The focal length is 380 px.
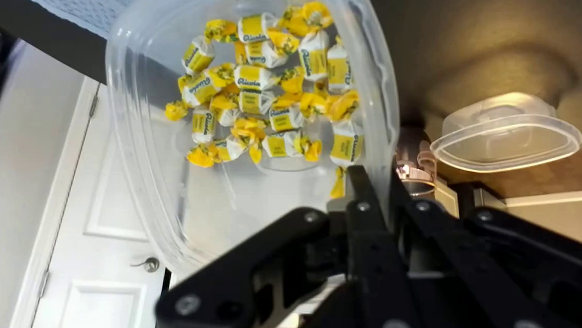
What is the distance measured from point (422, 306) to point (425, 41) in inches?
14.18

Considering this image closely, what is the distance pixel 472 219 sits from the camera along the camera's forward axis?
11.8 cm

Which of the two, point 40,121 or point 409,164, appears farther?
point 40,121

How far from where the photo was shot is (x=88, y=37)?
42.4 cm

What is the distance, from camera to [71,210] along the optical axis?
1.538 metres

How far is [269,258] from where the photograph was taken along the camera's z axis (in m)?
0.101

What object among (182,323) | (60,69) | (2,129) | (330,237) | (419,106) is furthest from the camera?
(60,69)

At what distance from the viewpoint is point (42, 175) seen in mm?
1507

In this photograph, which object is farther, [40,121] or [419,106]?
[40,121]

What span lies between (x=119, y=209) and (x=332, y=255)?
67.88 inches

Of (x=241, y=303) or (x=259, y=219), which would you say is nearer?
(x=241, y=303)

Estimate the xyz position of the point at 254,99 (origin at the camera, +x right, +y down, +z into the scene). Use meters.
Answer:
(-0.022, -0.038, 0.224)

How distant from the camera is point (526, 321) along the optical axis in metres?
0.070

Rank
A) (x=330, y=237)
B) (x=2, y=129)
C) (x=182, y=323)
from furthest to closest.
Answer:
(x=2, y=129) > (x=330, y=237) > (x=182, y=323)

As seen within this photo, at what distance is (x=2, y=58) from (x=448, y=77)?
1743 mm

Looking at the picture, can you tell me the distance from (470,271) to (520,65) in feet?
1.366

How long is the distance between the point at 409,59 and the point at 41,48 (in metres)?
0.430

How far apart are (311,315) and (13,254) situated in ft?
5.478

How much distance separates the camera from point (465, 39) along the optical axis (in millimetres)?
379

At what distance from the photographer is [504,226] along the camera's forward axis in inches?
4.45

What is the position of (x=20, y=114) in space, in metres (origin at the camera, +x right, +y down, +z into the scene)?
(-1.056, -0.196, 1.515)

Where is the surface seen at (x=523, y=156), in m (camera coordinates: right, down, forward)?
(0.387, -0.012, 0.608)

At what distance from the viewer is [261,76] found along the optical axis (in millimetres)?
218
